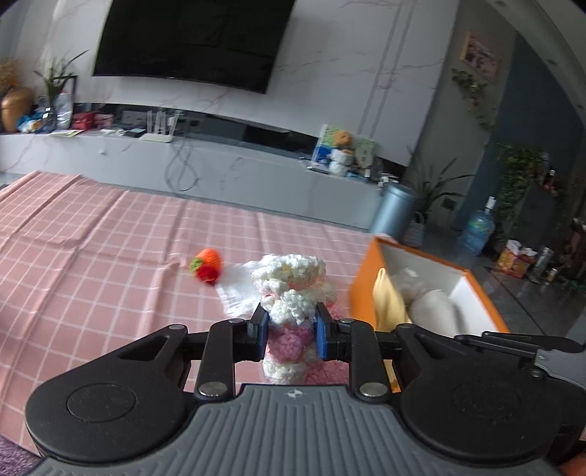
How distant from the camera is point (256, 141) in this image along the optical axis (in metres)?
1.75

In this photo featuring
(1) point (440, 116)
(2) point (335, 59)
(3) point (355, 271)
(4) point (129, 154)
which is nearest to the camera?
(3) point (355, 271)

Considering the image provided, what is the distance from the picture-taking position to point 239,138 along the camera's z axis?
1719 mm

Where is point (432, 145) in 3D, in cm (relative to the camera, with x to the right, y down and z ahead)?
(112.1, -80.5, 191.9)

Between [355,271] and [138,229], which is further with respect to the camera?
[355,271]

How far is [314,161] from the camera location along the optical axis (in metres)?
1.85

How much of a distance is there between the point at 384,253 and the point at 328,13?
5.783 ft

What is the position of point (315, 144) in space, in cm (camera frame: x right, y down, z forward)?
(15.0, -70.0, 183.0)

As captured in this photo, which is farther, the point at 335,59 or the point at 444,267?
the point at 335,59

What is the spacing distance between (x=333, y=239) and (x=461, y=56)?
2161 millimetres

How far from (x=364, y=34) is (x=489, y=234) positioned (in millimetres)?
2064

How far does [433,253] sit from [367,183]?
2.495 ft

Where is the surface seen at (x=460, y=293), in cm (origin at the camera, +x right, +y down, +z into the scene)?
(32.2, 9.6, 45.5)

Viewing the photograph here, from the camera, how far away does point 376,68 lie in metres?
1.56

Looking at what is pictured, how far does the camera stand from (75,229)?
1.316ft

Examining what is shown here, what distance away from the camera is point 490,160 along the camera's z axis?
2.02m

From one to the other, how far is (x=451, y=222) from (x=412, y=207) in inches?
42.43

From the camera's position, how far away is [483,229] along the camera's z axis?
212.2 centimetres

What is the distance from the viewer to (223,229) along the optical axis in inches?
22.08

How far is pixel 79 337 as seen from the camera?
0.797ft

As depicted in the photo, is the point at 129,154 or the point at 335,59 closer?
the point at 129,154

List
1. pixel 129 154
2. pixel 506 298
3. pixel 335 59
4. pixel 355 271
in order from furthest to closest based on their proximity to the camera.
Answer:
pixel 506 298, pixel 335 59, pixel 129 154, pixel 355 271

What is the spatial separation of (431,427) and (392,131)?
2103 millimetres
